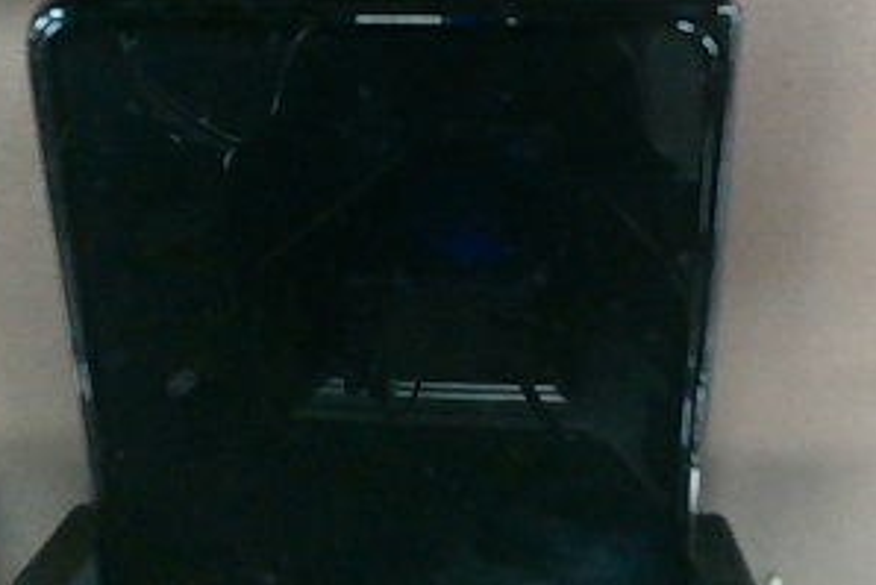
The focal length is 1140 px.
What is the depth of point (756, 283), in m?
0.136
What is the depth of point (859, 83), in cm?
12.7
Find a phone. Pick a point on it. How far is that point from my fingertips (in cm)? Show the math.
Where the fingertips would meet: pixel (408, 556), depth ≈ 16.4 cm
Phone: pixel (389, 224), depth ≈ 11.4 cm
Forward = object depth − fingertip depth = 11.4 − 16.4 = -5.0 cm
Right of the fingertips ≈ 0.1 cm
Down from the fingertips ≈ -5.2 cm
Total distance = √(forward² + right² + down²) = √((-5.0)² + 0.1² + (-5.2)²) = 7.2 cm
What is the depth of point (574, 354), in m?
0.118
